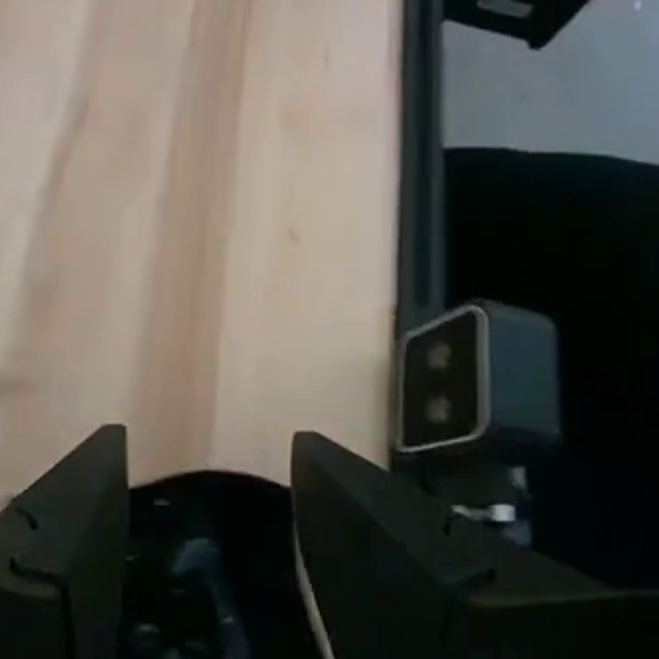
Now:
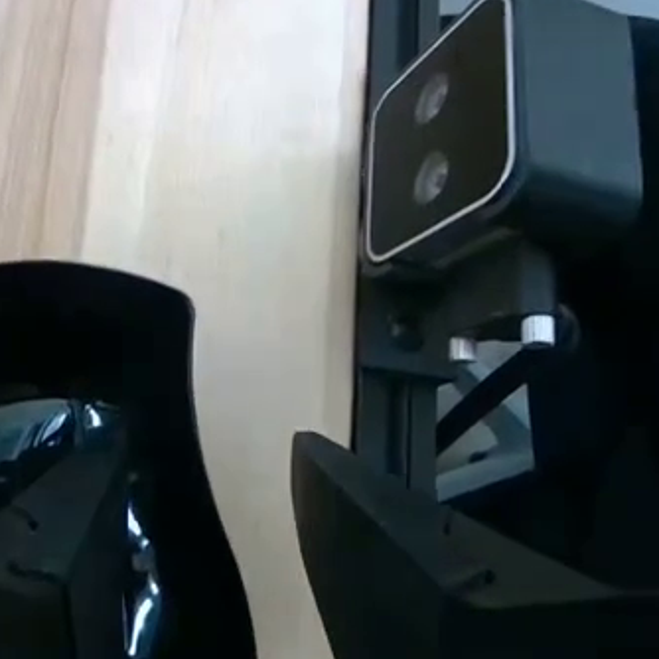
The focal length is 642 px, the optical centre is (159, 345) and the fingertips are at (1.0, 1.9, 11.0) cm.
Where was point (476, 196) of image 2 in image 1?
[465, 432]
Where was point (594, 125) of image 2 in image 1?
[534, 394]
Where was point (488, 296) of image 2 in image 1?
[474, 486]
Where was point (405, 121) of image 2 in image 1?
[422, 364]
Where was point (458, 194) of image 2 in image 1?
[455, 426]
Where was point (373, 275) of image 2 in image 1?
[403, 455]
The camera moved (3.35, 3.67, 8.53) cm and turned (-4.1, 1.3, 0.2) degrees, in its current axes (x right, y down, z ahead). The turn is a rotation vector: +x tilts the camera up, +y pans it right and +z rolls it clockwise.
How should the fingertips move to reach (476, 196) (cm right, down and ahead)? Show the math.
Match in image 1: (465, 432)
Lens distortion: small
Corrected for the turn = (465, 432) rotated by (4.1, -1.3, -0.2) degrees = (445, 384)
Parallax in y = 384 - 196 = 188 px
Pixels from centre = 384 - 345 = 39 px
Depth = (focal length * move down - pixels from centre * move ahead) / parallax = (642 * 3.67 - 39 * 8.53) / 188 = (2356.14 - 332.67) / 188 = 2023.47 / 188 = 10.8 cm
Right of the camera = (x - centre x) * depth / focal length = (476 - 159) * 10.8 / 642 = 5.3 cm
Down from the camera = (y - centre y) * depth / focal length = (196 - 345) * 10.8 / 642 = -2.5 cm
Offset = (right, down, depth) - fingertips = (5.3, -2.5, 10.8) - (1.0, 1.9, 11.0) = (4.3, -4.4, -0.2) cm
Between the fingers? no
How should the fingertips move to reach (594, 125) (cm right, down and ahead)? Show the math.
Match in image 1: (534, 394)
Lens distortion: small
Corrected for the turn = (534, 394) rotated by (4.1, -1.3, -0.2) degrees = (514, 346)
Parallax in y = 346 - 125 = 221 px
Pixels from centre = 346 - 345 = 1 px
Depth = (focal length * move down - pixels from centre * move ahead) / parallax = (642 * 3.67 - 1 * 8.53) / 221 = (2356.14 - 8.53) / 221 = 2347.61 / 221 = 10.6 cm
Right of the camera = (x - centre x) * depth / focal length = (594 - 159) * 10.6 / 642 = 7.2 cm
Down from the camera = (y - centre y) * depth / focal length = (125 - 345) * 10.6 / 642 = -3.6 cm
Offset = (right, down, depth) - fingertips = (7.2, -3.6, 10.6) - (1.0, 1.9, 11.0) = (6.2, -5.5, -0.4) cm
Between the fingers? no
